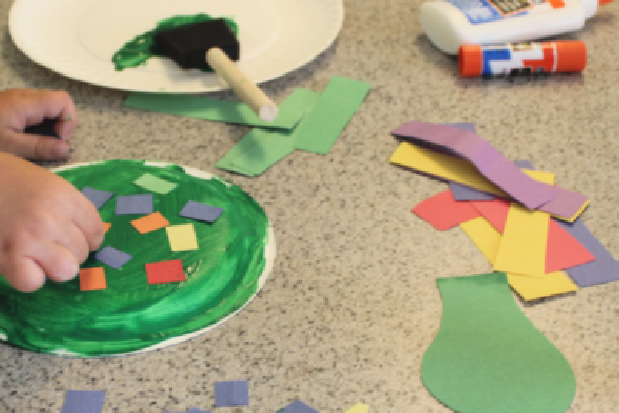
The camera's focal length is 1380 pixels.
Which object lies further away from the lens, the green painted paper plate near (130, 287) or the green paper rectangle near (211, 110)? Reply in plain English.
=> The green paper rectangle sits farther back.
In the real world, how long is the green paper rectangle near (211, 110)? No need to be exact. Reply in plain English.
=> Best guess, 121 mm.
Checking: how far is the white glue bottle near (513, 13) from my camera right now? No need to be exact. Reply in plain English.
=> Somewhere near 977 mm.
